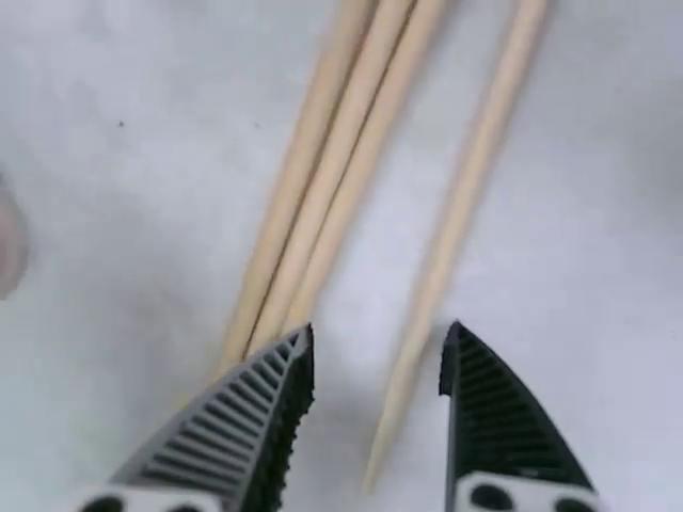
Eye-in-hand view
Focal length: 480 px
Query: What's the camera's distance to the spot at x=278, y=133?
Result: It's 10.3 cm away.
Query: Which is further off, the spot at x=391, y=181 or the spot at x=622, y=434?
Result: The spot at x=622, y=434 is further.
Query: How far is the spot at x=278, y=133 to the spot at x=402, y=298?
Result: 4.9 cm or so.
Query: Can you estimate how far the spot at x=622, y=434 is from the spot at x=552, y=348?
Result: Straight line: 3.7 cm.
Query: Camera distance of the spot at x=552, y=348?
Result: Roughly 12.3 cm.
